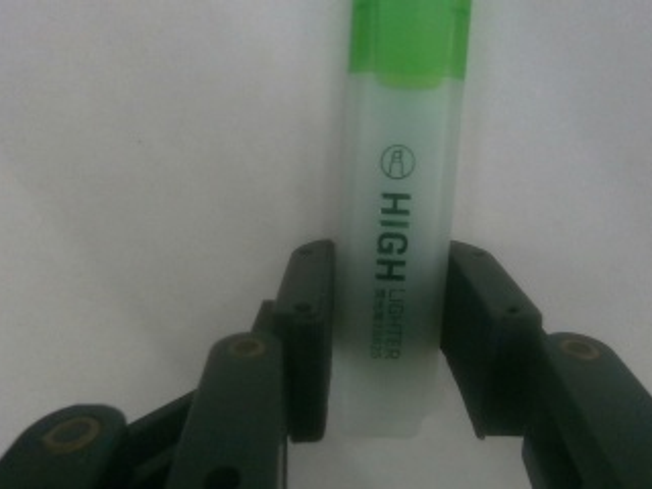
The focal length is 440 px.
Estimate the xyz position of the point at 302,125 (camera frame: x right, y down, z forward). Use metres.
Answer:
(-0.006, -0.029, 0.108)

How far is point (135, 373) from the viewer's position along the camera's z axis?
0.408 feet

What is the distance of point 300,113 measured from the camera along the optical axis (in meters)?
0.108

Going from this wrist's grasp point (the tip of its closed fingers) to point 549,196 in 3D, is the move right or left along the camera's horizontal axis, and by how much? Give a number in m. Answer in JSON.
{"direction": "right", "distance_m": 0.041}

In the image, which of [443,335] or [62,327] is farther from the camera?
[62,327]

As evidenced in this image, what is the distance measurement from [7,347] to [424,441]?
11.8cm

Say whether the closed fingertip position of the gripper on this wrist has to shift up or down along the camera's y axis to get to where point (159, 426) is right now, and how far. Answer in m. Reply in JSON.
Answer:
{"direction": "down", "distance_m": 0.020}

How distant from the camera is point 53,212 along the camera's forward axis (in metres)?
0.117

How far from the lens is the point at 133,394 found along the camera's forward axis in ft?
0.412

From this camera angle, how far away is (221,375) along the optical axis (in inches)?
2.48

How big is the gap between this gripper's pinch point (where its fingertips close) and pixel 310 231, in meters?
0.021

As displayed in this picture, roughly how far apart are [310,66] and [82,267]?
79 millimetres

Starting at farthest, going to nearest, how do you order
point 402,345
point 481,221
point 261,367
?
point 481,221 → point 402,345 → point 261,367

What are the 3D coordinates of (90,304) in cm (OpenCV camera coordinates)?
(-6.3, 1.6, 12.1)

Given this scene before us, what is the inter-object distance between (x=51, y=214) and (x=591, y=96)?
13.8 centimetres

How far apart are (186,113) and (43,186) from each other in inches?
1.65

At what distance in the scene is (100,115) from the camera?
0.111 metres

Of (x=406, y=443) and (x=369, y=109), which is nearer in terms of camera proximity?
(x=369, y=109)

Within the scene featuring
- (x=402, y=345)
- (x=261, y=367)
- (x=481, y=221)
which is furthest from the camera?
(x=481, y=221)

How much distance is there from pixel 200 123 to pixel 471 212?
7.1 cm

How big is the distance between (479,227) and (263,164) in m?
0.056

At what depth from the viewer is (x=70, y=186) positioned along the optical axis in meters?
0.115

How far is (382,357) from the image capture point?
0.293ft

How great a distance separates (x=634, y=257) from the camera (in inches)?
4.30

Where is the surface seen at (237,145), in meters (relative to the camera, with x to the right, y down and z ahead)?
(-0.022, -0.024, 0.110)

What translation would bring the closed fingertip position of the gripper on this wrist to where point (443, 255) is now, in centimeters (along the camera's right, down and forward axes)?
(0.9, -0.4, -2.6)

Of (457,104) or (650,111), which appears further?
(650,111)
